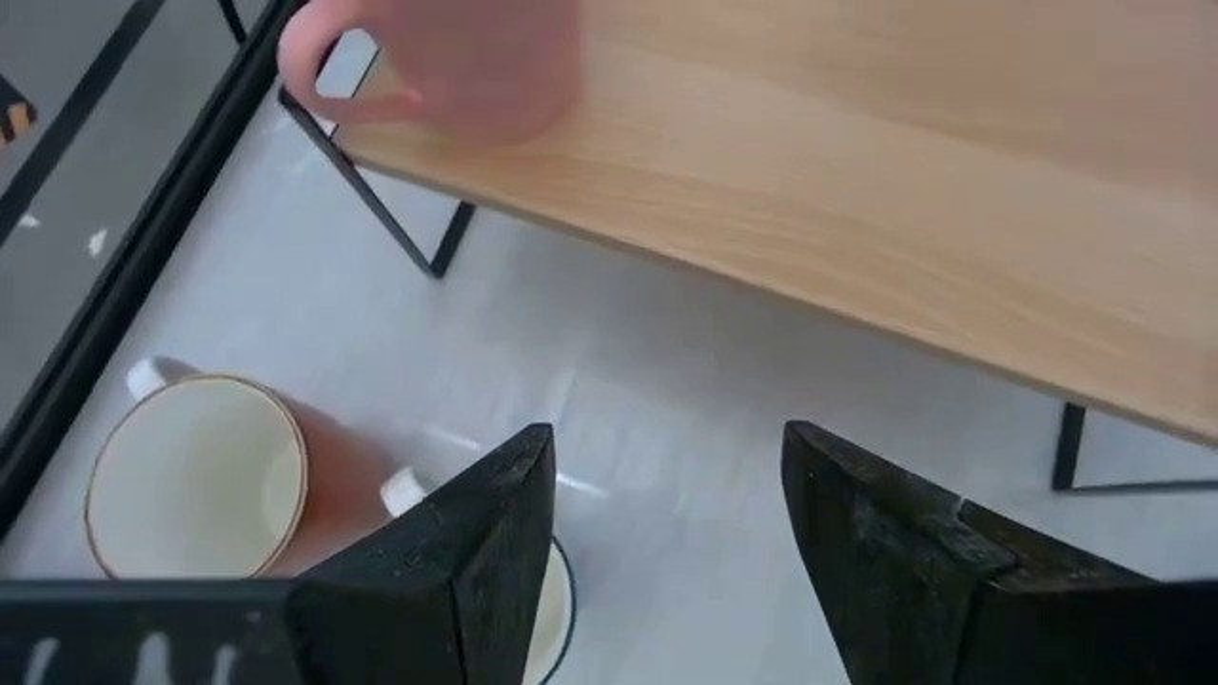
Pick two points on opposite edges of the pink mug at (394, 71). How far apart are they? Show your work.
True span ≈ 10.5 cm
Endpoints: (282, 71), (579, 71)
Span in pixels = 579 - 282 = 297 px
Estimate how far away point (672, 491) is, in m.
0.37
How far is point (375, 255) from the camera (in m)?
0.41
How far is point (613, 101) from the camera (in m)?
0.26
